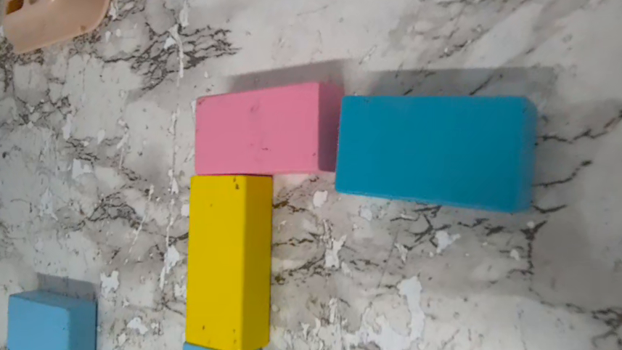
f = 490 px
real length of the teal rectangular block at (422, 148): 5.9 cm
more distant: the teal rectangular block at (422, 148) or the yellow block at (228, 205): the yellow block
the pink block at (262, 130) distance from viewpoint: 17.4 cm
